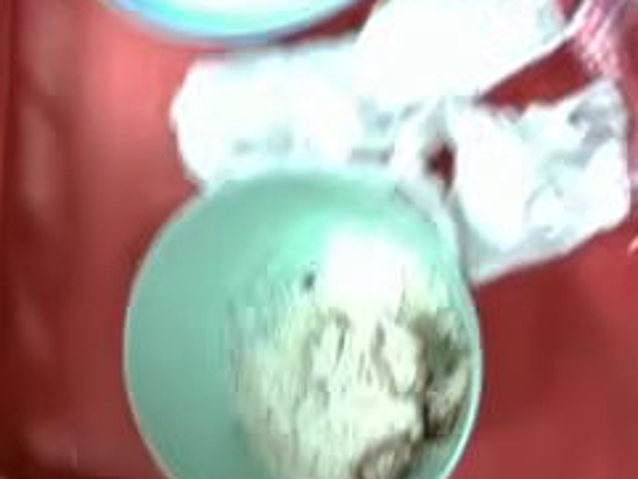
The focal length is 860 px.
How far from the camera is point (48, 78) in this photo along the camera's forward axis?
14.48 inches

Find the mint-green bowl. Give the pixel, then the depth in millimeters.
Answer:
(300, 371), 307 millimeters

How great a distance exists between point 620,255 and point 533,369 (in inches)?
1.73

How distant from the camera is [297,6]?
0.313 metres

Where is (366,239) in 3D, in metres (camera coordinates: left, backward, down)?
(-0.014, -0.301, 0.000)

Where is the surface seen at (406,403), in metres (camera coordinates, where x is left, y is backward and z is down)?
(-0.027, -0.289, 0.053)

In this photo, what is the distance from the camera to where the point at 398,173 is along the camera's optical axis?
295 mm

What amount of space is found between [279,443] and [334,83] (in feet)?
0.416

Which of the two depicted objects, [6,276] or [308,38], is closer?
[308,38]

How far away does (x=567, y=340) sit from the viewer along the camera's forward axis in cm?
29.3

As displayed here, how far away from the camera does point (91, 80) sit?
1.179 feet

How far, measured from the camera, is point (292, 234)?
0.305 meters

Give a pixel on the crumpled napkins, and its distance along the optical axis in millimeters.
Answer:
(406, 78), 293 millimeters

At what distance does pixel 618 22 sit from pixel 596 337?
0.096 meters

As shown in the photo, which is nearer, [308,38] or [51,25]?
[308,38]

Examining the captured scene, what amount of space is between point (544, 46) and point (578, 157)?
0.037 m

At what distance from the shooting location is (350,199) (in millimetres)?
298

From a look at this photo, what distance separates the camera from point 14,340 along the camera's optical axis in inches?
14.51

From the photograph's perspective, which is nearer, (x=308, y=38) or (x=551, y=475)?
(x=551, y=475)
